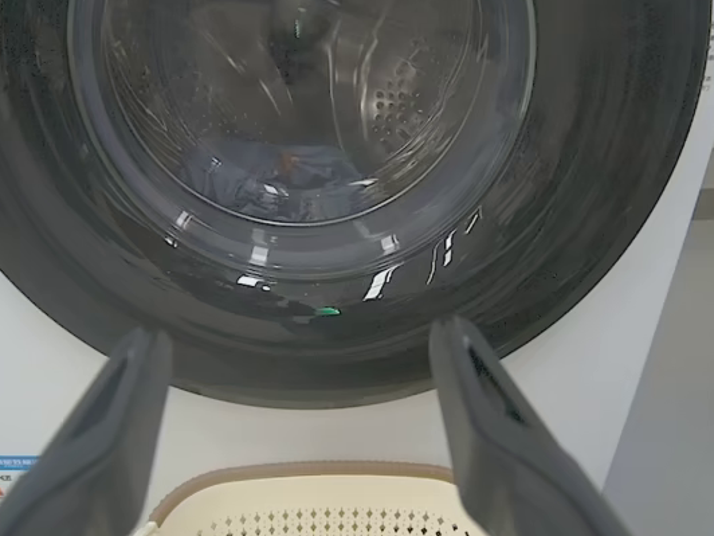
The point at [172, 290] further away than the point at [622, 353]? No.
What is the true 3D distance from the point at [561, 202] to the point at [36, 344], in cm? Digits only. 37.8
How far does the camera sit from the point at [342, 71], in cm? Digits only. 42.1
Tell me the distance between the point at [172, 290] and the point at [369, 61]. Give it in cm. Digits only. 20.0
